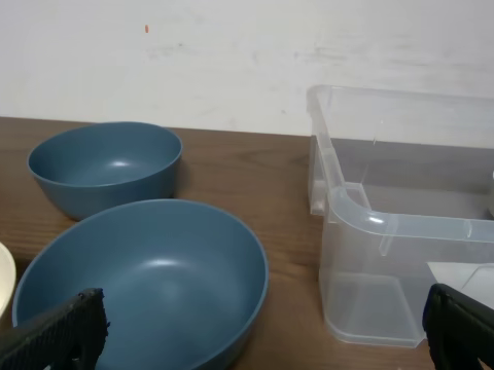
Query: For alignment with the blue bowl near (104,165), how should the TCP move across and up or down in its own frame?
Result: 21.5 centimeters left, 10.7 centimeters down
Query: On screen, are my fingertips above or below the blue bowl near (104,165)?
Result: Below
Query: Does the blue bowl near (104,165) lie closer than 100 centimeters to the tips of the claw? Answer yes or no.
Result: Yes
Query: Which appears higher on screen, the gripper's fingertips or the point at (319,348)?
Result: The gripper's fingertips
